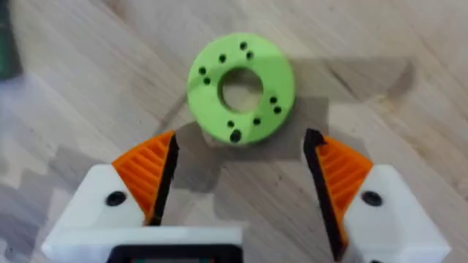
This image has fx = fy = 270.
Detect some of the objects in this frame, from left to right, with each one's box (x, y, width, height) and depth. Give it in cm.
- dark green object: [0, 0, 22, 80], 24.1 cm
- green ring: [187, 34, 108, 111], 21.3 cm

